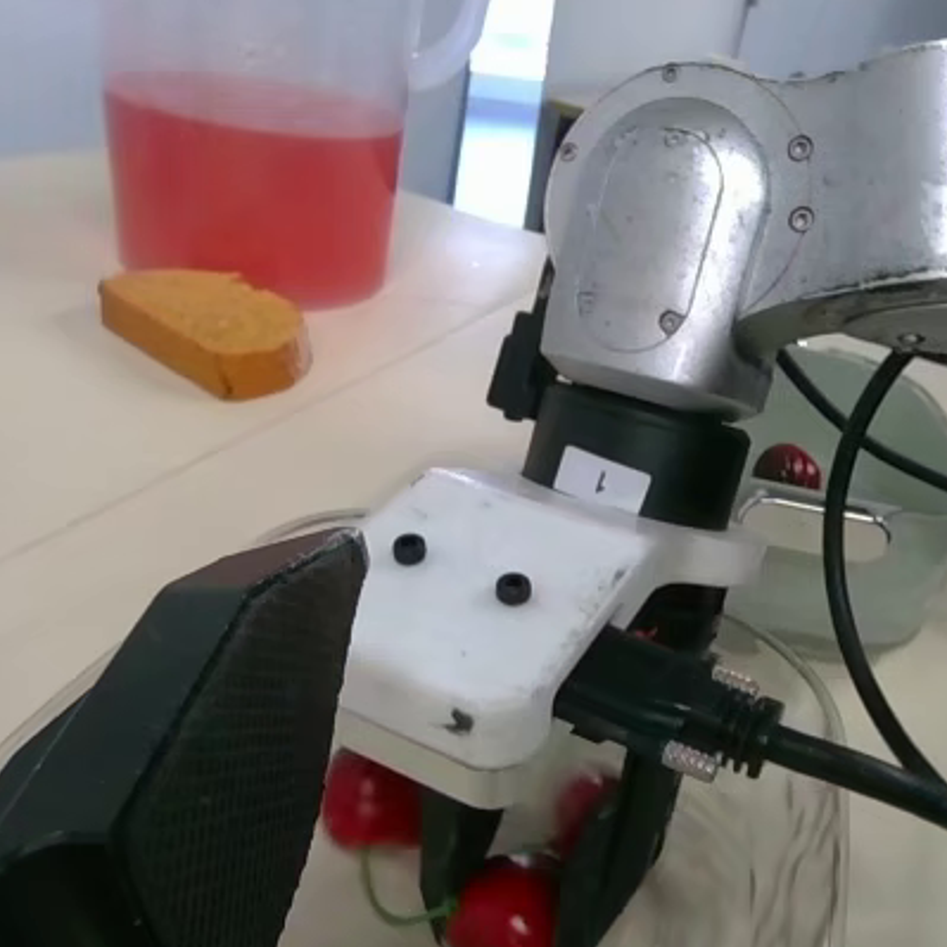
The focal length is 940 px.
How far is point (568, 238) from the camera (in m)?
0.195
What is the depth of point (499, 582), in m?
0.159
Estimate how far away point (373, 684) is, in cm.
14.7
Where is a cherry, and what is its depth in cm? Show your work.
Location: (499, 929)
Endpoints: (449, 919), (554, 924)
Size in the image = √((554 − 449)² + (924 − 919)²) = 105 px
Real size ≈ 2.6 cm
Distance from the camera = focal length × real size ÷ size in the image = 940 × 2.6 ÷ 105 = 23.3 cm
